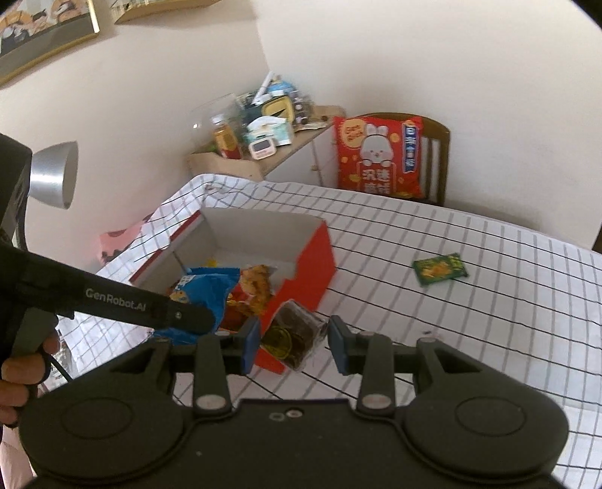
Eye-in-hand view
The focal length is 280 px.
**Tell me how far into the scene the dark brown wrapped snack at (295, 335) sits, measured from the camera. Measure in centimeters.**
Maybe 13.7 cm.

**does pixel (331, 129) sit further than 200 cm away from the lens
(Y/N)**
N

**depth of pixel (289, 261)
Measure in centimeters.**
Looks like 50.3 cm.

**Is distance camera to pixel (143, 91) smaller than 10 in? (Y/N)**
N

